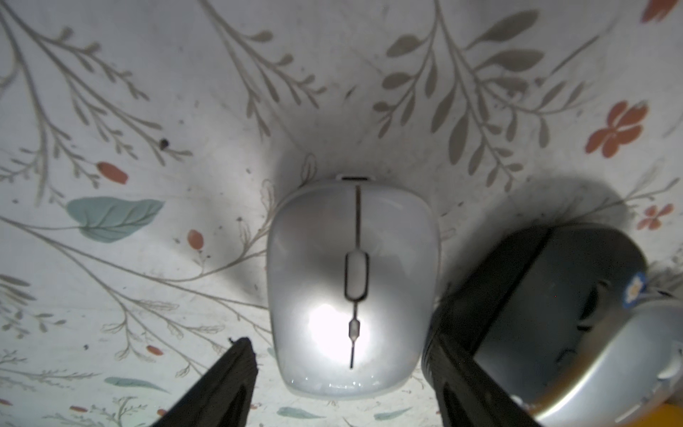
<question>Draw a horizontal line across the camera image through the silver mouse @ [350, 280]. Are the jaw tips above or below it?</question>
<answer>In the camera image, the jaw tips are below the silver mouse @ [350, 280].</answer>
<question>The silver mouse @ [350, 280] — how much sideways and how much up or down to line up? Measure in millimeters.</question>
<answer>Shift it 3 mm to the right and 39 mm up.</answer>
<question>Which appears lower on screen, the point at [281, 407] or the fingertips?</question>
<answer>The point at [281, 407] is lower in the image.</answer>
